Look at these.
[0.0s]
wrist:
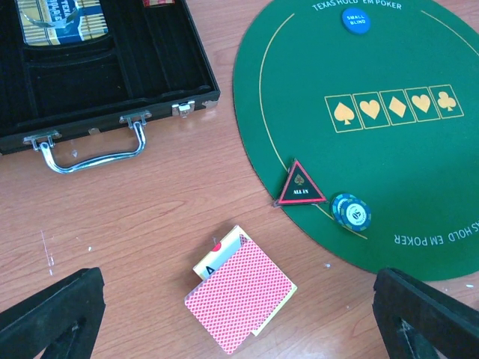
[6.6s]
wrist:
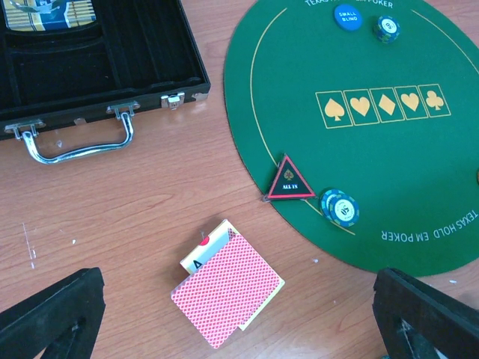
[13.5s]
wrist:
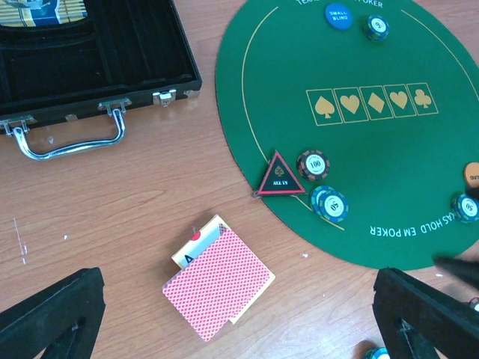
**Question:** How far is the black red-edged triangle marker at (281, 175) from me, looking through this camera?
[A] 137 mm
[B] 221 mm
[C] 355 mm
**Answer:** [C] 355 mm

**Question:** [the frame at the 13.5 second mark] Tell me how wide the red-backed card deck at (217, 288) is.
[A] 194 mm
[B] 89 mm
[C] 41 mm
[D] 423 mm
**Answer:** [B] 89 mm

